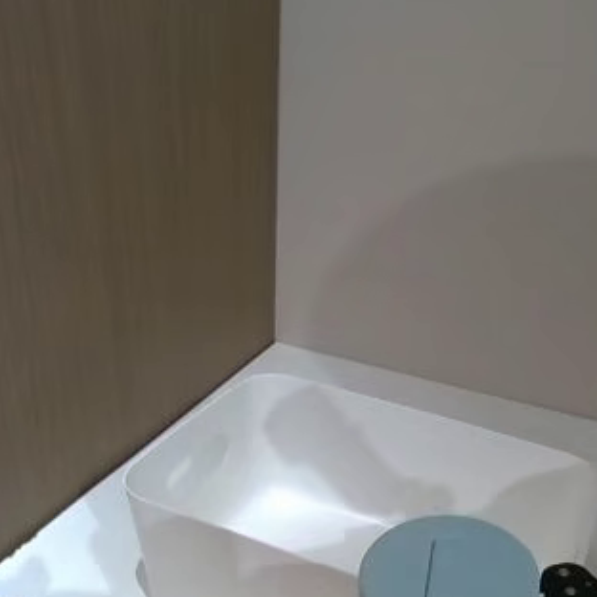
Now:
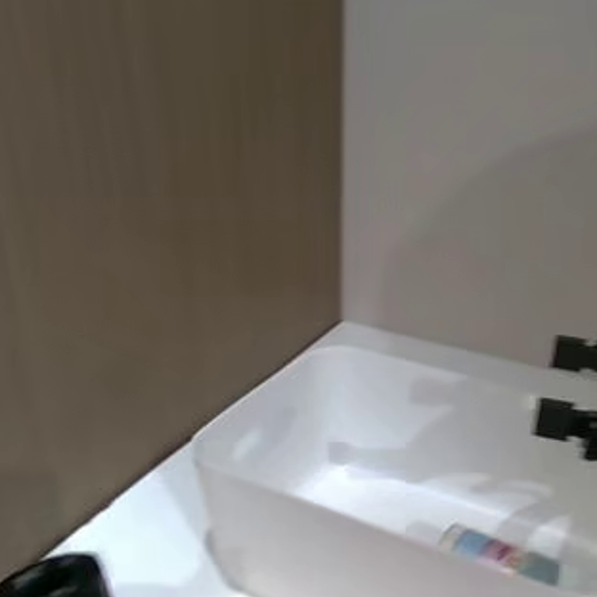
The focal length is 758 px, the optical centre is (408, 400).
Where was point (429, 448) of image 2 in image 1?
[365, 475]
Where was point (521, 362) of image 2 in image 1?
[456, 387]
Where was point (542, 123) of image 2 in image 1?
[477, 153]
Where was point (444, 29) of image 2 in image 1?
[382, 57]
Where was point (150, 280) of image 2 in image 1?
[79, 303]
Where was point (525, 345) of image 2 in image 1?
[458, 369]
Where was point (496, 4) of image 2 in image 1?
[433, 36]
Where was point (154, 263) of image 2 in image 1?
[84, 286]
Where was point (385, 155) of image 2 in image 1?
[321, 179]
